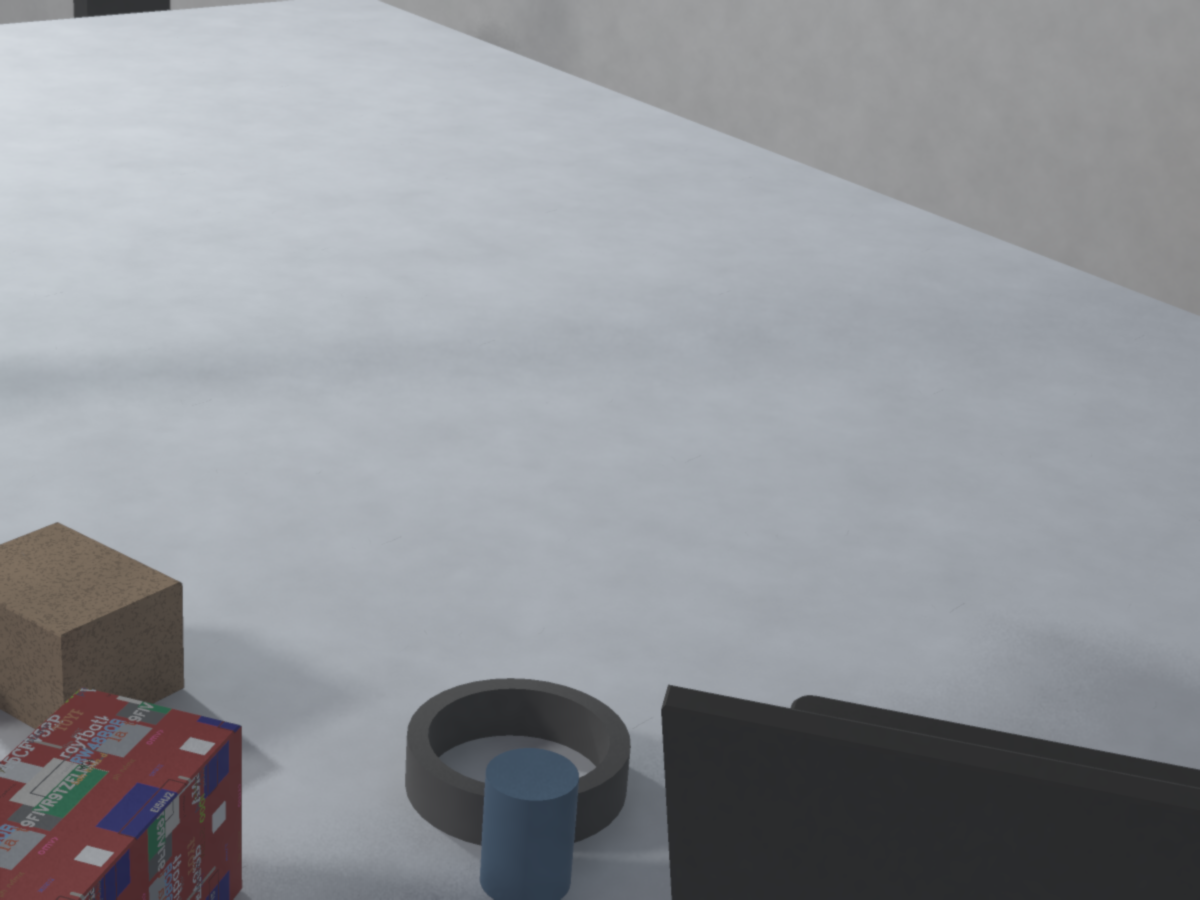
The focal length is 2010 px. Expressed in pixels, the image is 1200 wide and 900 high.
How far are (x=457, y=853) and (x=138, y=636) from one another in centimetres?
17.5

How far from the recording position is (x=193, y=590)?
3.220 ft

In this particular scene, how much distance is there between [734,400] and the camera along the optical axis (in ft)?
4.104

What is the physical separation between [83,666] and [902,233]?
0.913 meters

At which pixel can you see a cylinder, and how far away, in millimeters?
(528,825), 756 millimeters

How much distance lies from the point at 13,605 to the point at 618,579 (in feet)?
1.023

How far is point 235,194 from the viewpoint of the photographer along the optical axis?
1.559 metres

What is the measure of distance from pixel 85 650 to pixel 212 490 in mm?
251

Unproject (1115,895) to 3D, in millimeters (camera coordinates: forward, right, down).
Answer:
(541, 139, 120)

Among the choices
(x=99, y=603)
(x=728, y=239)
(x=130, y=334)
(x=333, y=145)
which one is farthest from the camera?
(x=333, y=145)

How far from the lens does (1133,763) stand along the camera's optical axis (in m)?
0.876

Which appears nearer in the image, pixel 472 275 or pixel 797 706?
pixel 797 706

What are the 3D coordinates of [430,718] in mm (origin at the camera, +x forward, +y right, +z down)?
(846, -71, 113)

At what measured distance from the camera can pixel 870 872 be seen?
567mm

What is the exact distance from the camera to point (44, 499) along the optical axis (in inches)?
41.71

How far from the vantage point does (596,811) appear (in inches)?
32.09

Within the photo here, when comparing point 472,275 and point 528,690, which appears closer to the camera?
point 528,690

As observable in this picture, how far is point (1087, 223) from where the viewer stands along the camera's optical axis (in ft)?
9.906
